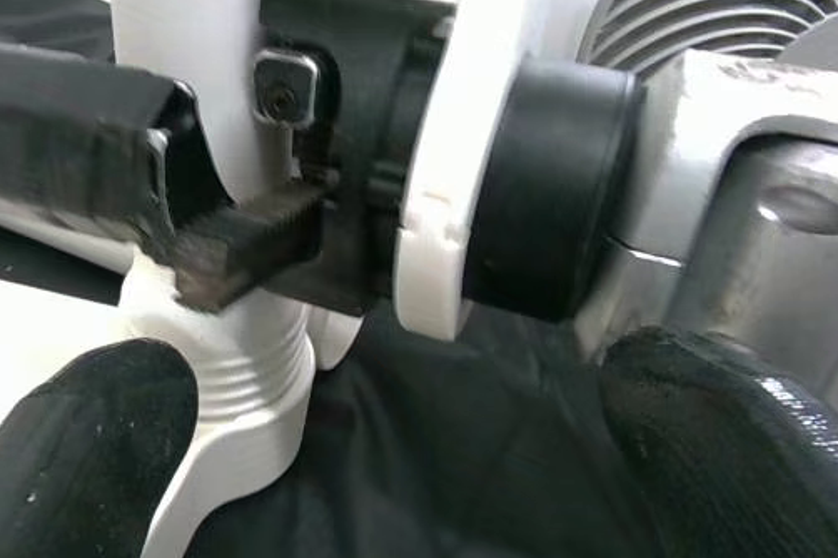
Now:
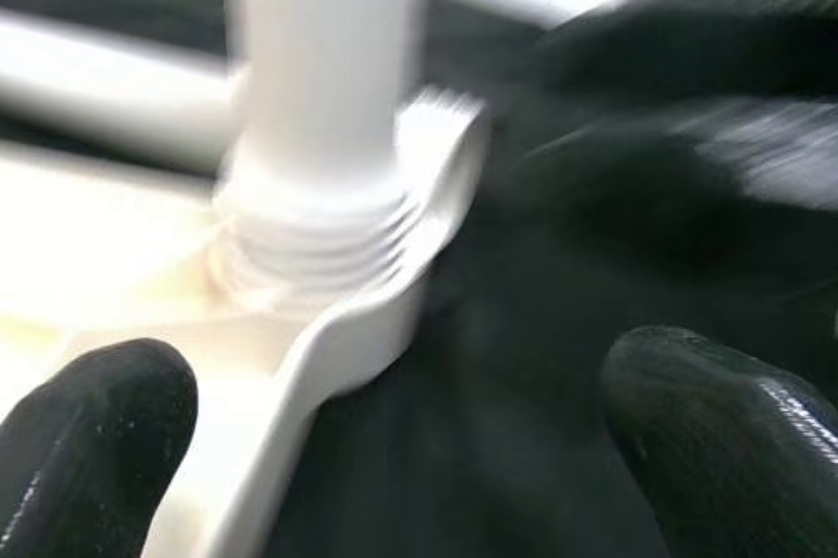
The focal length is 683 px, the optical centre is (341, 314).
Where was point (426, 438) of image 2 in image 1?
[313, 524]
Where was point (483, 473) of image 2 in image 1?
out of view
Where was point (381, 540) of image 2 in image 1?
out of view
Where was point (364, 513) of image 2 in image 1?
out of view
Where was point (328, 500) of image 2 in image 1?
out of view
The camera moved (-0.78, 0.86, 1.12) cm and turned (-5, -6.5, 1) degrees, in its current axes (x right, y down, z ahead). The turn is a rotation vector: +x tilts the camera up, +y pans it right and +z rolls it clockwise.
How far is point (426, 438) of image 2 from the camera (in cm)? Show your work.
Match in image 1: (313, 524)
Lens distortion: small
Without the rotation = (313, 524) rotated by (5, 6.5, -1) degrees = (393, 460)
Disparity in x = 393 − 426 = -33 px
Pixels from centre = 393 − 341 = 52 px
Depth = (focal length × move right − pixels from centre × move ahead) ÷ disparity = (683 × (-0.78) − 52 × 1.12) ÷ (-33) = (-532.74 − 58.24) ÷ (-33) = -590.98 ÷ (-33) = 17.9 cm
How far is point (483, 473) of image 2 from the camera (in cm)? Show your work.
Match in image 1: out of view, so can't triangulate
Depth ≈ 17.4 cm
